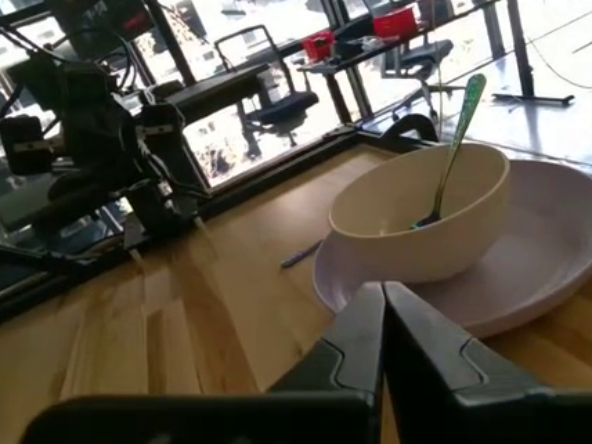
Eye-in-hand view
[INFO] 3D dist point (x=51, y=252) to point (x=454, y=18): 2.57 m
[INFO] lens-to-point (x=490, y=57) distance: 4.11 m
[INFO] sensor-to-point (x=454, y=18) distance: 2.55 m
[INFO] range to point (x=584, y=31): 3.95 m
